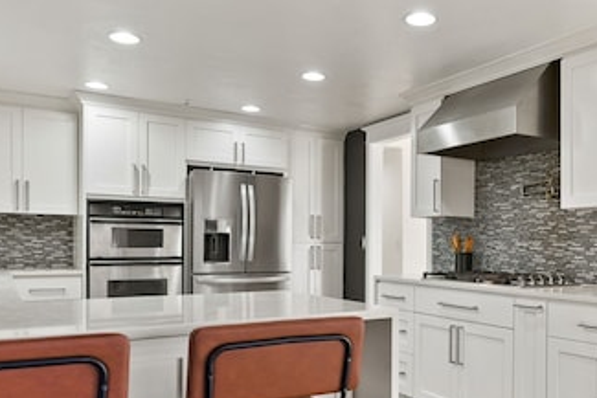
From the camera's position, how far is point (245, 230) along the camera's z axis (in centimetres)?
544

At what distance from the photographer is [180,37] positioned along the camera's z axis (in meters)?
3.51

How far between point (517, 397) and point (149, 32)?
2773mm

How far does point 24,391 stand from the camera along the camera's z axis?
1202mm

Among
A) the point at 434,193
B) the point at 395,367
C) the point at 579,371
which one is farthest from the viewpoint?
the point at 434,193

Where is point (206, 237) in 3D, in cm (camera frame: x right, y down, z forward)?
(-77, 35, 531)

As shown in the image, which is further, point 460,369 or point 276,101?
point 276,101

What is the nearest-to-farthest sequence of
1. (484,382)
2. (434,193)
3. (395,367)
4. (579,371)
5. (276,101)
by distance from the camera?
(395,367) → (579,371) → (484,382) → (434,193) → (276,101)

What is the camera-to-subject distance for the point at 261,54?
3.73 meters

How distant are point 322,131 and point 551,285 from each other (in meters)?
3.23

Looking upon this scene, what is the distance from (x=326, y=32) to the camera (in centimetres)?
327

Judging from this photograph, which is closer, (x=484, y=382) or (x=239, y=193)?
(x=484, y=382)

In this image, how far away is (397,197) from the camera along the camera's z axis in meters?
6.30

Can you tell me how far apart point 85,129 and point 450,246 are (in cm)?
297

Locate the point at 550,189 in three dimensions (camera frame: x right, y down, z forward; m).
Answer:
(1.60, -0.06, 3.57)

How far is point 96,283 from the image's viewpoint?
4.95 meters

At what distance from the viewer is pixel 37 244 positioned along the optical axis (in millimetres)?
5270

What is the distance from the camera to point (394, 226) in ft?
20.4

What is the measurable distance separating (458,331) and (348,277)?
102 inches

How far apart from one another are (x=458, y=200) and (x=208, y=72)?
193 cm

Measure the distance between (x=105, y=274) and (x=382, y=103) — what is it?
2610 mm

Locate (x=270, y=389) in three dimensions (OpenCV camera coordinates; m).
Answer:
(-0.06, 0.47, 1.44)

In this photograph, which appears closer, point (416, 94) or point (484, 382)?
point (484, 382)
